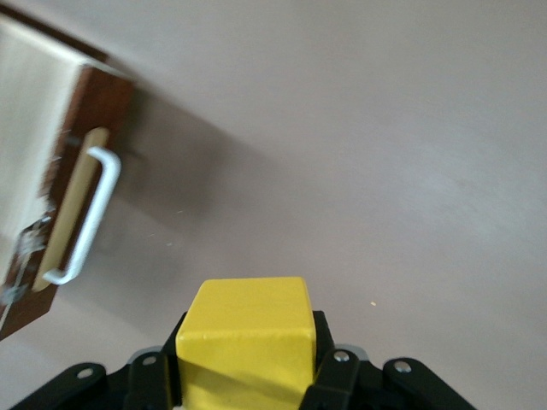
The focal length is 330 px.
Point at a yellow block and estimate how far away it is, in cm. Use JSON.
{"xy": [245, 336], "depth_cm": 11.2}
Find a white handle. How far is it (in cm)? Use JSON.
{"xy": [108, 160], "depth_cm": 34.6}
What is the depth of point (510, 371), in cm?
44.8
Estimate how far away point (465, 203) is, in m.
0.43
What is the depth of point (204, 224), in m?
0.49
